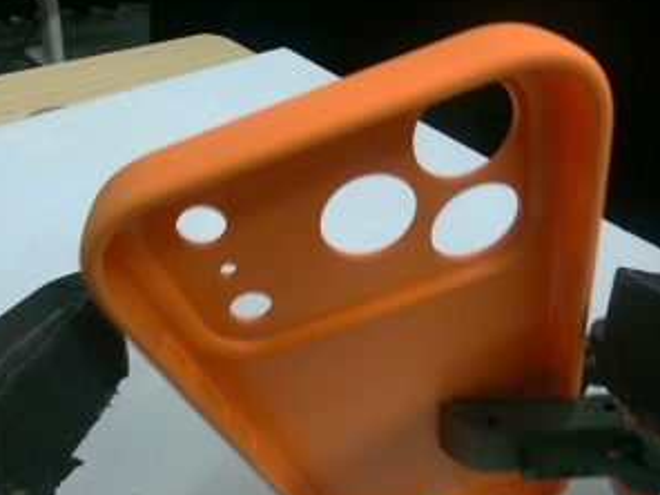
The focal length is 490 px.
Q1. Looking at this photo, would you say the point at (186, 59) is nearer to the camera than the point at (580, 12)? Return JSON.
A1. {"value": true}

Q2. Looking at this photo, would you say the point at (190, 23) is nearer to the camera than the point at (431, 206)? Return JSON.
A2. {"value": false}

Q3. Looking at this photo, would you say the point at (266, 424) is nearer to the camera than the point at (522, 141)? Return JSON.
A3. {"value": false}

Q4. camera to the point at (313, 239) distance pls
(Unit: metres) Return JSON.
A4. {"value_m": 0.080}

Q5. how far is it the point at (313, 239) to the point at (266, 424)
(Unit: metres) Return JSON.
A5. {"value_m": 0.051}

